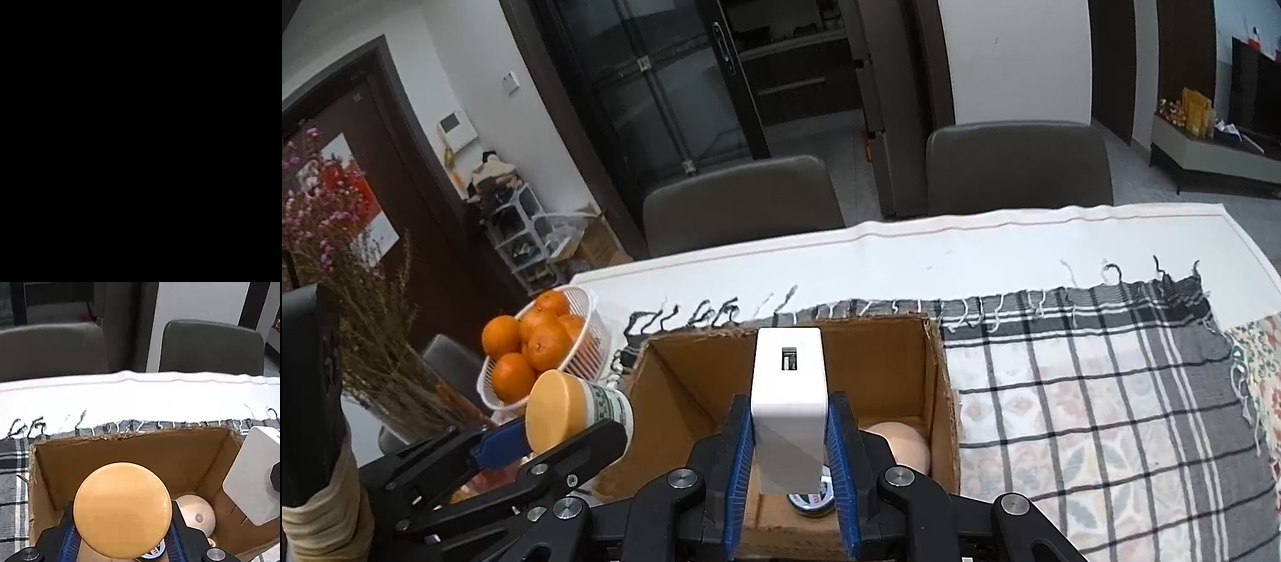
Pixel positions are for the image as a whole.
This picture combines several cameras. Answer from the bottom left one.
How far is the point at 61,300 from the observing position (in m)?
2.812

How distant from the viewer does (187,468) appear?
1.060 feet

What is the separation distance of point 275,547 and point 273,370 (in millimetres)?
2579

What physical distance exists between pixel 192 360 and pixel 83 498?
64.5 cm

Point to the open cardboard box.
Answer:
(44,489)

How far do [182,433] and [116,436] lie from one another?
0.074 m

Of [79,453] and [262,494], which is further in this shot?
[79,453]

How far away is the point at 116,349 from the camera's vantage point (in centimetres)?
169.9

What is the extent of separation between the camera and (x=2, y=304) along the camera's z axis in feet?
3.785

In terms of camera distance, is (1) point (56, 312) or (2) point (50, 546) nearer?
(2) point (50, 546)

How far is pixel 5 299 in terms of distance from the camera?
3.747 feet

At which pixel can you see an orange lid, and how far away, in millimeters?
(122, 510), 91 millimeters

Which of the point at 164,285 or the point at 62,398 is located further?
the point at 164,285

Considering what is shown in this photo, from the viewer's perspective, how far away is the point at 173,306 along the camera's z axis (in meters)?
1.322

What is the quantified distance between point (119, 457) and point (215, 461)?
135 millimetres

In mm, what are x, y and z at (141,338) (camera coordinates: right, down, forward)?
(15, -503, 1443)

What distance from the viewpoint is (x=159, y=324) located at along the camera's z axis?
139.1cm

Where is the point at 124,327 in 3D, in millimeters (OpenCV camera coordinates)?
(-95, -639, 1590)

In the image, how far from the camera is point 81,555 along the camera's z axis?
0.926 feet
